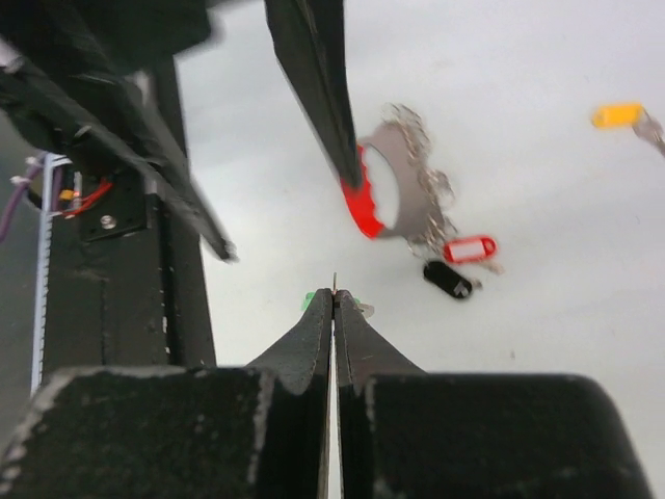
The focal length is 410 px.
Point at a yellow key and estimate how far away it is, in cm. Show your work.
Position in the image: (617, 114)
Opposite edges: (592, 118), (642, 113)
Span in pixels = sqrt((642 - 592)^2 + (118 - 113)^2) = 50 px
True span ≈ 4.8 cm
Depth = focal length * true span / span in pixels = 410 * 4.8 / 50 = 39.4 cm
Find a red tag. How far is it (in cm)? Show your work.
Position in the image: (476, 248)
Opposite edges: (443, 254), (496, 245)
Span in pixels = sqrt((496 - 443)^2 + (254 - 245)^2) = 54 px
True span ≈ 5.0 cm
Depth = focal length * true span / span in pixels = 410 * 5.0 / 54 = 38.0 cm
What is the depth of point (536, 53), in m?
0.465
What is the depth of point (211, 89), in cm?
49.5
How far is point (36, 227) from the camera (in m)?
0.435
